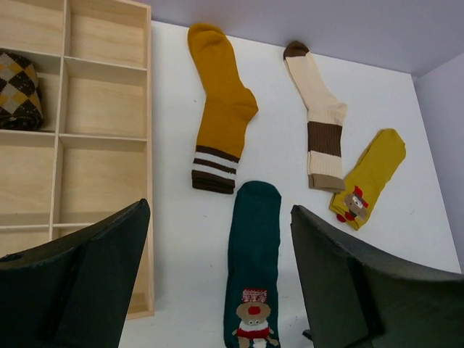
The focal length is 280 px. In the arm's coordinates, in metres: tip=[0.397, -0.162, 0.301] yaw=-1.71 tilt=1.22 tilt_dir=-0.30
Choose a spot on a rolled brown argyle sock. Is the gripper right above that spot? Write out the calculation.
Rolled brown argyle sock: pixel (18, 90)
Spot straight below the gripper: (146, 242)
Gap right in the picture ≈ -0.170 m
Gap up in the picture ≈ 0.159 m
Picture right, in the arm's axes = (cos(yaw), sin(yaw)) = (cos(-1.71), sin(-1.71)) = (-0.139, -0.990)
Picture up, in the arm's axes = (-sin(yaw), cos(yaw)) = (0.990, -0.139)
Move = gap right * picture right + gap up * picture up = -0.170 * (-0.139, -0.990) + 0.159 * (0.990, -0.139) = (0.181, 0.146) m
Target = tip + move = (0.397, -0.162) + (0.181, 0.146) = (0.578, -0.016) m
Length of the move = sqrt(0.181^2 + 0.146^2) = 0.233 m
Lined up (within 0.02 m)? 0.233 >= 0.02, so no
